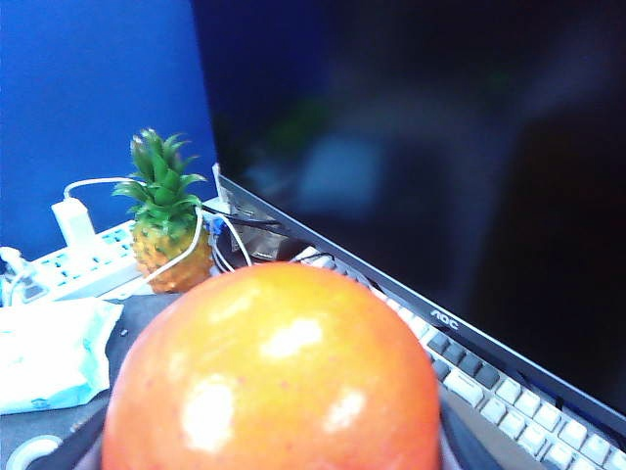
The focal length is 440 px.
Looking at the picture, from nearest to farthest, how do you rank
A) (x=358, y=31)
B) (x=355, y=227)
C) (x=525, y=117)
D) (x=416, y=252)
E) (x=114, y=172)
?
(x=525, y=117) < (x=358, y=31) < (x=416, y=252) < (x=355, y=227) < (x=114, y=172)

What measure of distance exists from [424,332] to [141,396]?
458mm

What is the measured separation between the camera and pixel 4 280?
0.565 m

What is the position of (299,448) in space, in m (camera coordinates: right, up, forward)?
(-0.003, -0.034, 0.071)

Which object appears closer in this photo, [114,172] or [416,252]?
[416,252]

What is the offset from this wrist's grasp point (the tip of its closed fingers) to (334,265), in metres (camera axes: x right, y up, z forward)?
(0.030, -0.007, 0.513)

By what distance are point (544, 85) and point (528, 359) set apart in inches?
7.39

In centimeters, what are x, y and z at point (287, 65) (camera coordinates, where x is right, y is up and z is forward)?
(-2.6, 13.8, 36.5)

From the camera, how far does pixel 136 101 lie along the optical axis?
65.9 centimetres

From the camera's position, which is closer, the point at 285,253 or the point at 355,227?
the point at 355,227

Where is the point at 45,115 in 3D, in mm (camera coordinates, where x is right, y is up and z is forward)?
(-361, 156, 590)

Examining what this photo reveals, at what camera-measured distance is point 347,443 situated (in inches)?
2.86

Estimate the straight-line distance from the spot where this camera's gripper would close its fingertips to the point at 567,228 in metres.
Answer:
0.227

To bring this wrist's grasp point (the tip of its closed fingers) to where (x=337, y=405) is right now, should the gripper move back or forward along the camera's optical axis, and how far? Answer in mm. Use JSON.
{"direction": "back", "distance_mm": 21}

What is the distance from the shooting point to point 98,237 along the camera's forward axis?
0.681 m

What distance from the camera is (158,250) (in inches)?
21.88

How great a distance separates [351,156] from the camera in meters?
0.359

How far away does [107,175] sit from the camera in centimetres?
67.8

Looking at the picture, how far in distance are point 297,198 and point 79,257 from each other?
38.4 centimetres

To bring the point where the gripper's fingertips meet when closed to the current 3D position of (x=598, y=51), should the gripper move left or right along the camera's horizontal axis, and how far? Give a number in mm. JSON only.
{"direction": "right", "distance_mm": 142}

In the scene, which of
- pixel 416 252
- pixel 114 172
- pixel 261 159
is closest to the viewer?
pixel 416 252

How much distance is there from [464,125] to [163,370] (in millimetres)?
254

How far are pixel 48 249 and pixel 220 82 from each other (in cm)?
41.4

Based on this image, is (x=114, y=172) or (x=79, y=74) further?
(x=114, y=172)

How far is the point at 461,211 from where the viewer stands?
308 mm

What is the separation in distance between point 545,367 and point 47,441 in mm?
433

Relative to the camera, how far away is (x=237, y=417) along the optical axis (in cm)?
7.1
